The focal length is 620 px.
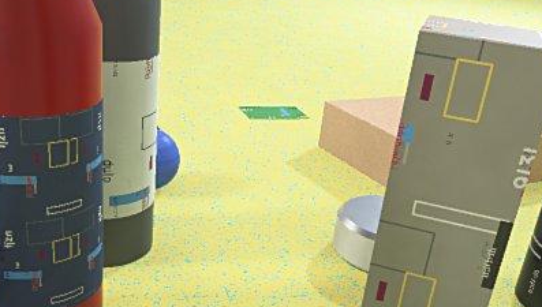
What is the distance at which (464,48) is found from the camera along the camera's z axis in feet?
1.066

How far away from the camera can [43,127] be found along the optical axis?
28.3cm

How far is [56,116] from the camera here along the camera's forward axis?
285mm

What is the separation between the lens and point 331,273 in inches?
18.43

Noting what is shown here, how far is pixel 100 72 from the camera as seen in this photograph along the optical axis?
0.308 meters

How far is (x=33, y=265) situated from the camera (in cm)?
30.6

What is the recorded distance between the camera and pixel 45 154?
0.289 meters

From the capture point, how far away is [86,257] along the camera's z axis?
0.326 metres
